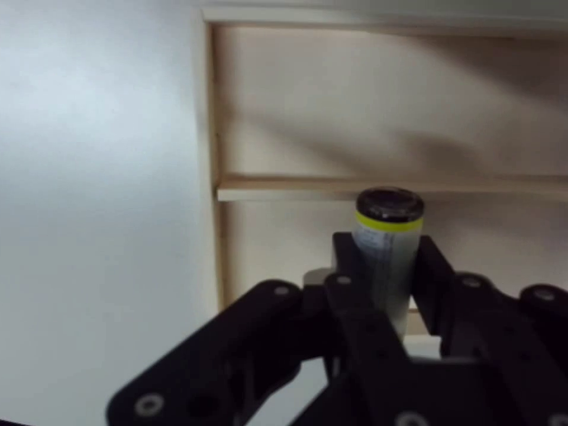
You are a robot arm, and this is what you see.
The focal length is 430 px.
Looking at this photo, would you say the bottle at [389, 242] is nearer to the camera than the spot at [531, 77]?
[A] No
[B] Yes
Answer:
B
